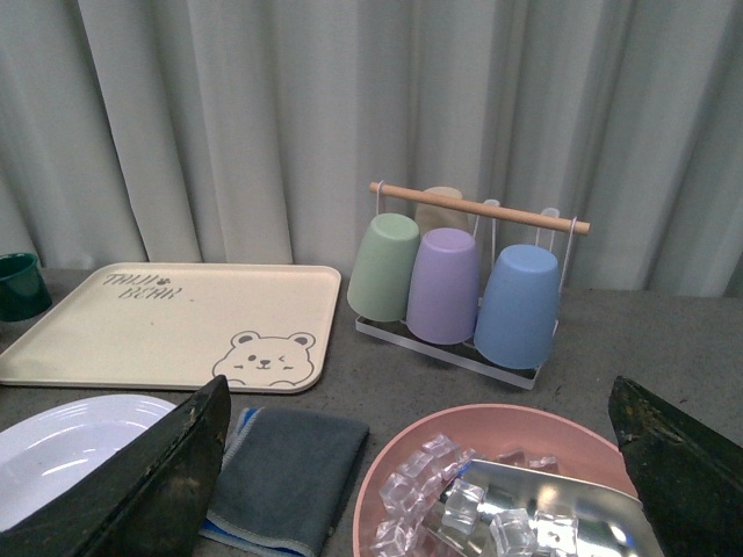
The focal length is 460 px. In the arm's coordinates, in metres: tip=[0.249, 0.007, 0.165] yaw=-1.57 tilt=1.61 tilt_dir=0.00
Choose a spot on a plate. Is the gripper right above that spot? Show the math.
Plate: at (55, 447)
Going straight down, the gripper lands: below the image
Error right in the image ≈ -0.303 m
Error up in the image ≈ 0.217 m
Image right, in the arm's axes = (cos(yaw), sin(yaw)) = (cos(-1.57), sin(-1.57)) = (0.001, -1.000)
Image up, in the arm's axes = (-sin(yaw), cos(yaw)) = (1.000, 0.001)
Move = error right · image right + error up · image up = -0.303 · (0.001, -1.000) + 0.217 · (1.000, 0.001) = (0.217, 0.303) m
New position = tip + move = (0.249, 0.007) + (0.217, 0.303) = (0.466, 0.310) m
Distance to move = √(0.217² + 0.303²) = 0.373 m
Lined up (within 0.02 m)? 0.373 ≥ 0.02, so no
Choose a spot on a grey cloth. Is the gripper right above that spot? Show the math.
Grey cloth: at (290, 464)
Going straight down, the gripper lands: below the image
Error right in the image ≈ -0.087 m
Error up in the image ≈ 0.200 m
Image right, in the arm's axes = (cos(yaw), sin(yaw)) = (cos(-1.57), sin(-1.57)) = (0.001, -1.000)
Image up, in the arm's axes = (-sin(yaw), cos(yaw)) = (1.000, 0.001)
Move = error right · image right + error up · image up = -0.087 · (0.001, -1.000) + 0.200 · (1.000, 0.001) = (0.200, 0.087) m
New position = tip + move = (0.249, 0.007) + (0.200, 0.087) = (0.449, 0.094) m
Distance to move = √(0.200² + 0.087²) = 0.218 m
Lined up (within 0.02 m)? 0.218 ≥ 0.02, so no
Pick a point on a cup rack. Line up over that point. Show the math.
Cup rack: at (462, 354)
Going straight down, the gripper lands: below the image
Error right in the image ≈ 0.087 m
Error up in the image ≈ 0.353 m
Image right, in the arm's axes = (cos(yaw), sin(yaw)) = (cos(-1.57), sin(-1.57)) = (0.001, -1.000)
Image up, in the arm's axes = (-sin(yaw), cos(yaw)) = (1.000, 0.001)
Move = error right · image right + error up · image up = 0.087 · (0.001, -1.000) + 0.353 · (1.000, 0.001) = (0.353, -0.087) m
New position = tip + move = (0.249, 0.007) + (0.353, -0.087) = (0.602, -0.080) m
Distance to move = √(0.353² + (-0.087)²) = 0.364 m
Lined up before moving (within 0.02 m)? 0.364 ≥ 0.02, so no
